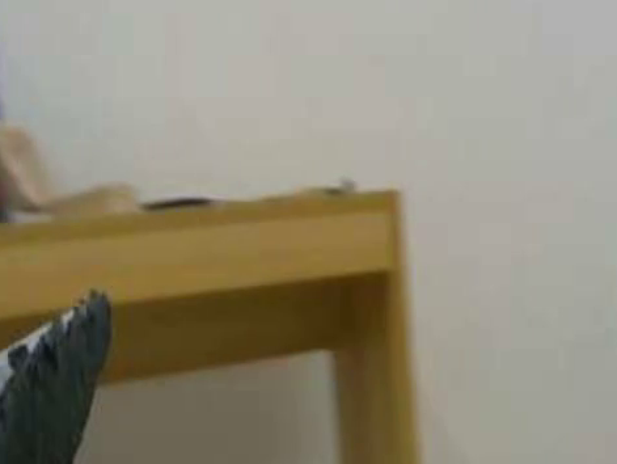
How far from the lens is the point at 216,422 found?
4.758 feet

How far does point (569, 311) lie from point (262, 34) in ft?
3.15

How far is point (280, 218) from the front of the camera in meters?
1.09

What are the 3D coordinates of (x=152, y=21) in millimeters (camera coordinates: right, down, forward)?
(-340, -342, 1458)

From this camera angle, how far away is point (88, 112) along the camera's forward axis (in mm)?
1411

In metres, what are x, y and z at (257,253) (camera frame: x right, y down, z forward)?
(-0.083, 0.030, 1.078)

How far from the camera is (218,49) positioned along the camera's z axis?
1.49 metres

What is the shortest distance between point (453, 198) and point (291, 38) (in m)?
0.49

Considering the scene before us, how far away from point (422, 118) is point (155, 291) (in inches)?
33.13

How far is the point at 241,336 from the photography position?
138.3cm

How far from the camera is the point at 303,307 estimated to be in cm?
141.8

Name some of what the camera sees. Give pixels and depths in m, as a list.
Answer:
- shared desk (87, 252): 1.003 m

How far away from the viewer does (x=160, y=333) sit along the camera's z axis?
4.389 feet

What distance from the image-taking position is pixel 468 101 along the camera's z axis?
164.1 cm

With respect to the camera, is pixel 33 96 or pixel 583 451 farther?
pixel 583 451

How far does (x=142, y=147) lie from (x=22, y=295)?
513 mm
